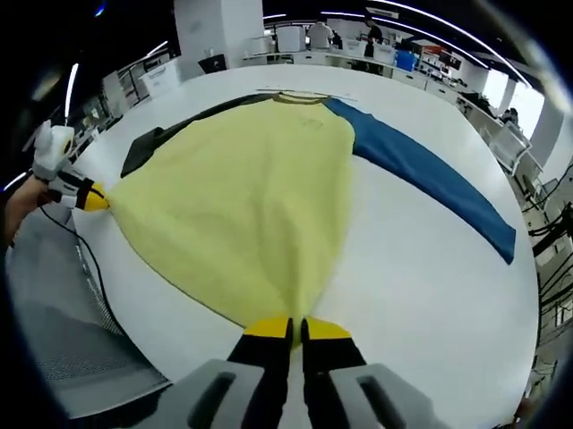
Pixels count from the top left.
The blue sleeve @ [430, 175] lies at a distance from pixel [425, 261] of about one hundred thirty-five millimetres.
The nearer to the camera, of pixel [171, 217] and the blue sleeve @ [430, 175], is pixel [171, 217].
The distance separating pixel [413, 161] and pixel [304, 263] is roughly two hundred seventeen millimetres.
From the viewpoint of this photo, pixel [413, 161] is two hundred sixteen millimetres away.
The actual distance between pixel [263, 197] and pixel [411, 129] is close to three hundred twenty-nine millimetres.
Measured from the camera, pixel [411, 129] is two hundred eighty-four millimetres away.
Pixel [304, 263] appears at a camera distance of one hundred thirty-five millimetres.
